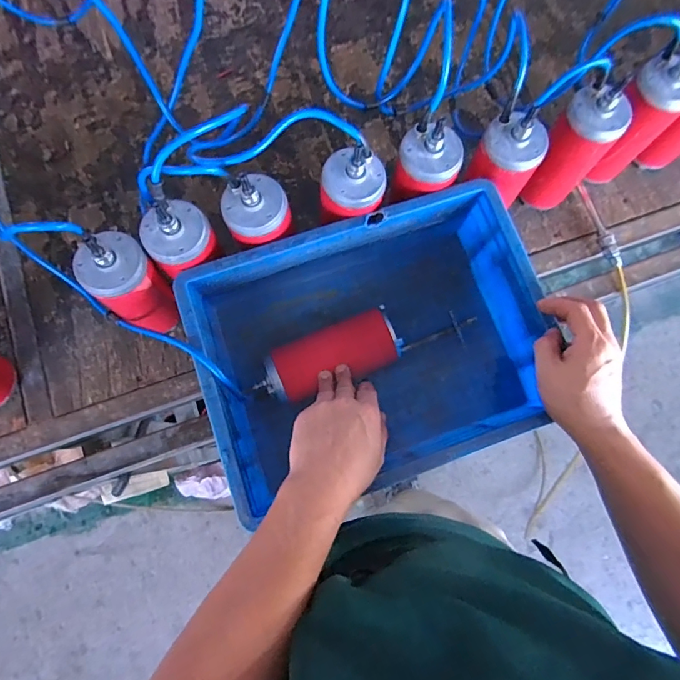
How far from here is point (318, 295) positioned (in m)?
0.62

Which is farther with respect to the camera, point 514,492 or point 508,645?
point 514,492

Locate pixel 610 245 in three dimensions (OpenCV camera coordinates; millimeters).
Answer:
(404, -141, 645)

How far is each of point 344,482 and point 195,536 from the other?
42.83 inches

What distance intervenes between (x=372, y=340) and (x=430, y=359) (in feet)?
0.28

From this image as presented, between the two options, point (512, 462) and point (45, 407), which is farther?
point (512, 462)

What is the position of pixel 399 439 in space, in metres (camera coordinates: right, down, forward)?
(0.081, 0.136, 0.591)

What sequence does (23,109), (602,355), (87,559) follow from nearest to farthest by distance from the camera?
(602,355)
(23,109)
(87,559)

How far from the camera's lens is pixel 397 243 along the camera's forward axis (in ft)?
1.98

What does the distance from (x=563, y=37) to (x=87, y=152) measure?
2.687 feet

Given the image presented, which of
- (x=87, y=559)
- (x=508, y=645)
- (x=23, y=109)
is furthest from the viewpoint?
(x=87, y=559)

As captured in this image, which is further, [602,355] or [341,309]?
[341,309]

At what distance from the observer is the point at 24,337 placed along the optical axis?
0.62 meters

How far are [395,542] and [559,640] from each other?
0.19 metres

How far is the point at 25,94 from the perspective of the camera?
711 mm

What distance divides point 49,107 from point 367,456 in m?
0.76

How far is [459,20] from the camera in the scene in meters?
0.76

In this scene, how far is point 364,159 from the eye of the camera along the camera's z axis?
48.8 cm

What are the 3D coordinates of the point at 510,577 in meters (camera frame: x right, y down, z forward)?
(0.132, 0.183, 0.334)

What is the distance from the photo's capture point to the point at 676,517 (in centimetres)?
36.2

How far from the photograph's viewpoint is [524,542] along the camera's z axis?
1.26m

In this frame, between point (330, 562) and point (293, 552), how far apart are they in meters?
0.07

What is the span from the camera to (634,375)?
1.42 metres
